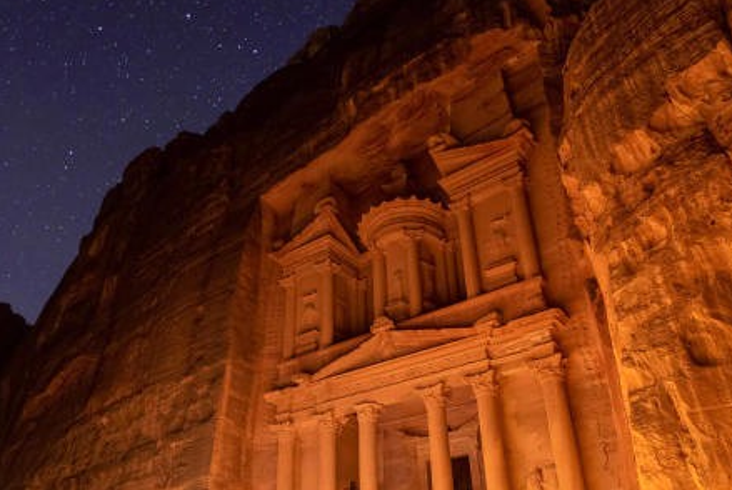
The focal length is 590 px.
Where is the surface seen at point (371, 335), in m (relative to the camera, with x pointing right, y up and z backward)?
(0.10, -3.12, -19.64)

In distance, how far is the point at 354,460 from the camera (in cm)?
1939

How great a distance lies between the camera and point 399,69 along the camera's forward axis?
23524mm

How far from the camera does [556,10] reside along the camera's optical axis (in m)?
21.0

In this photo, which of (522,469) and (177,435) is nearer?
(522,469)

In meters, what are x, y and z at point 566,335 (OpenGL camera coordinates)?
(5.45, -2.59, -16.53)

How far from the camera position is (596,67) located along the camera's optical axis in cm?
983

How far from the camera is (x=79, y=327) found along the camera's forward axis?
29405mm

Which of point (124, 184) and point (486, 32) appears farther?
point (124, 184)

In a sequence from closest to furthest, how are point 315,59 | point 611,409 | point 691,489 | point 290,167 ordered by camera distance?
point 691,489
point 611,409
point 290,167
point 315,59

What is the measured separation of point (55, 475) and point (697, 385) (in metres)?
23.0

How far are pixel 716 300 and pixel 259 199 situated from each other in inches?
794

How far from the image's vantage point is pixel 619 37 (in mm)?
9537

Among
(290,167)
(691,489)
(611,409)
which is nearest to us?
(691,489)

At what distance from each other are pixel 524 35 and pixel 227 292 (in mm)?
13777

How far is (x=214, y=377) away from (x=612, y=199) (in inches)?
586

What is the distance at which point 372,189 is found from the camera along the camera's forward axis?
26.1 meters

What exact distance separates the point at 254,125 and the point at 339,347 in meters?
13.9

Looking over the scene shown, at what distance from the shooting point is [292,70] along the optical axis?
31.7 metres

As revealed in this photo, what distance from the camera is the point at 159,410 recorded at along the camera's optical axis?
2000 centimetres

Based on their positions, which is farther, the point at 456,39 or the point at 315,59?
the point at 315,59

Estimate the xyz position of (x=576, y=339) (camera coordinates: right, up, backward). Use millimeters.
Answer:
(5644, -2641, -16292)

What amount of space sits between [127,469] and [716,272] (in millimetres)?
18639
